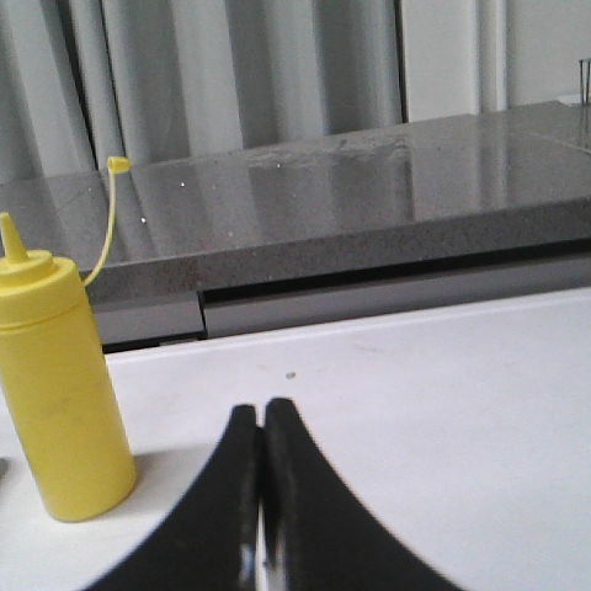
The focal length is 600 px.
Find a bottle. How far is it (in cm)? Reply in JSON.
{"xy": [35, 317], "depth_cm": 33.7}
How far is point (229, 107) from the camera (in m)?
1.14
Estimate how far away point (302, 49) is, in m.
1.11
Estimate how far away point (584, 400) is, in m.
0.43
